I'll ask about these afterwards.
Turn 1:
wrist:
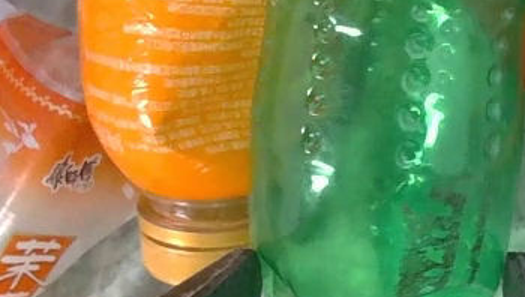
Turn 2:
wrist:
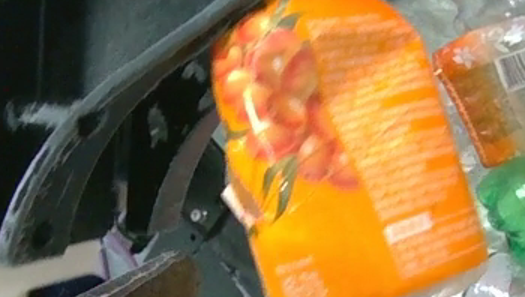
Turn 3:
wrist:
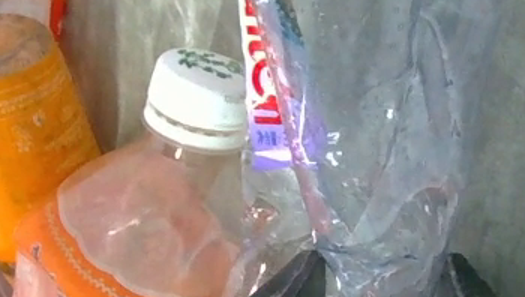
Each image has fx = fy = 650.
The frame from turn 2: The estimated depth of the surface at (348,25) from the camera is 167 mm.
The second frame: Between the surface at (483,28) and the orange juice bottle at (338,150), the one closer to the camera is the orange juice bottle at (338,150).
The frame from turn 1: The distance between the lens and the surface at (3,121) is 207 mm.
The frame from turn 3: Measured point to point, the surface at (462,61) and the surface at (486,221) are 38 mm apart.
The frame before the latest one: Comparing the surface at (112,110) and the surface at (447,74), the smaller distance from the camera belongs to the surface at (112,110).
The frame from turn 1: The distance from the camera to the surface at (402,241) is 123 mm.
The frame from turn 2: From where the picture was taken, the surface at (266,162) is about 159 mm away.
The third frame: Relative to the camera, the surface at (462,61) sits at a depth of 121 mm.
